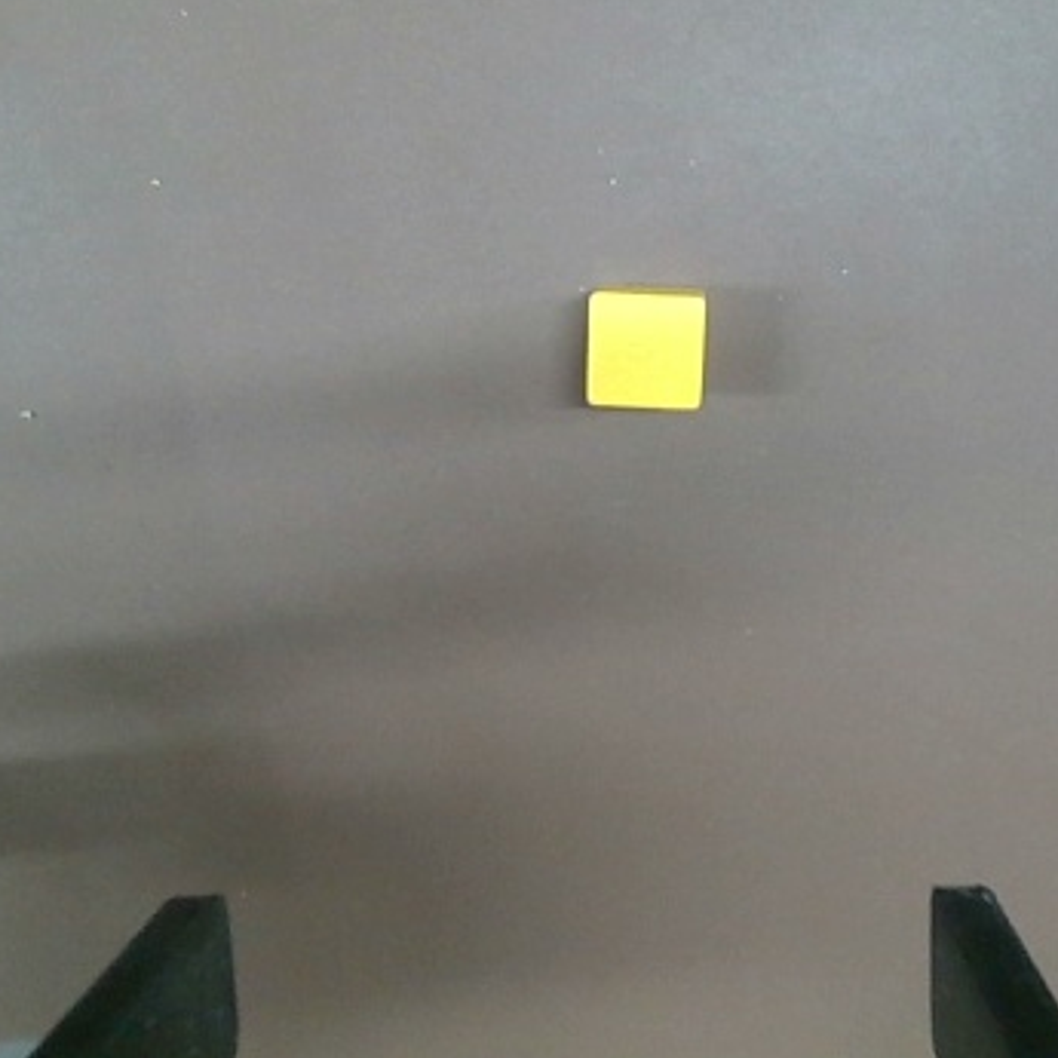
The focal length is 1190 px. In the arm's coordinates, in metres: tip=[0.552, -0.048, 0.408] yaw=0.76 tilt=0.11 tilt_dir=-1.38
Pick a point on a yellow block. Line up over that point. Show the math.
Yellow block: at (642, 332)
Where the gripper would land: (683, 418)
Error right in the picture ≈ -0.015 m
Error up in the picture ≈ 0.045 m
Picture right, in the arm's axes = (cos(yaw), sin(yaw)) = (cos(0.76), sin(0.76)) = (0.725, 0.689)
Picture up, in the arm's axes = (-sin(yaw), cos(yaw)) = (-0.689, 0.725)
Move = error right × picture right + error up × picture up = -0.015 × (0.725, 0.689) + 0.045 × (-0.689, 0.725) = (-0.042, 0.022) m
Goal = tip + move = (0.552, -0.048) + (-0.042, 0.022) = (0.510, -0.026) m
Length of the move = √((-0.042)² + 0.022²) = 0.047 m
Lined up before moving (within 0.02 m)? 0.047 ≥ 0.02, so no
